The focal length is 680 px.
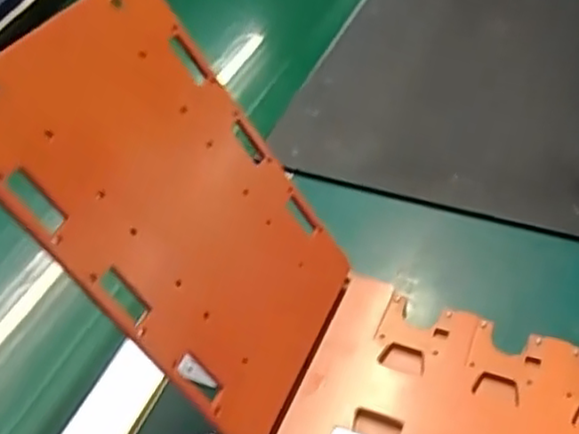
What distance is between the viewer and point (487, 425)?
1.282 ft

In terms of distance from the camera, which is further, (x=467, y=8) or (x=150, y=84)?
(x=467, y=8)

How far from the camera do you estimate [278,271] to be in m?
0.416

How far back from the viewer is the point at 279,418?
0.384 meters

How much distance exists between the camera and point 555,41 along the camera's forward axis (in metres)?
0.845

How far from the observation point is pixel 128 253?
0.336 m

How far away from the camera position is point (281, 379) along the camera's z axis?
0.391 meters

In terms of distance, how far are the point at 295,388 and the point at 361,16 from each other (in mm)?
592

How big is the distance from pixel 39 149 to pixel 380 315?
0.784 feet

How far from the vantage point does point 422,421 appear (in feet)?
1.284

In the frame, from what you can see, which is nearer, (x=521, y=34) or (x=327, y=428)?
(x=327, y=428)

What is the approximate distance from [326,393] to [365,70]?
0.579 metres

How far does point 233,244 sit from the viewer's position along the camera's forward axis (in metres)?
0.392

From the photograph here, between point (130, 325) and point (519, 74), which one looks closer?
point (130, 325)

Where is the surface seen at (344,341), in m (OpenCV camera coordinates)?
(0.036, 0.082, 0.439)

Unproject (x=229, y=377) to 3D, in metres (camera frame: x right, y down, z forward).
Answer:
(-0.032, 0.086, 0.364)

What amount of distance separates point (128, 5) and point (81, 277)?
0.154 m

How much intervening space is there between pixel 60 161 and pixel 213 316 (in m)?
0.111

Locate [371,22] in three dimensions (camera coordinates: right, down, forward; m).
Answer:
(0.105, -0.247, 0.871)

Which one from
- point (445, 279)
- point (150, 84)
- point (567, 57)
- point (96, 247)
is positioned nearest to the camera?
point (96, 247)

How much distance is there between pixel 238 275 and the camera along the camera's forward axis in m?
0.385

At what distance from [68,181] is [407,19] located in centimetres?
62.5

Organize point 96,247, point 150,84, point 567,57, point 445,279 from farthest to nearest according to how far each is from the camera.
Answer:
point 567,57 > point 445,279 > point 150,84 > point 96,247
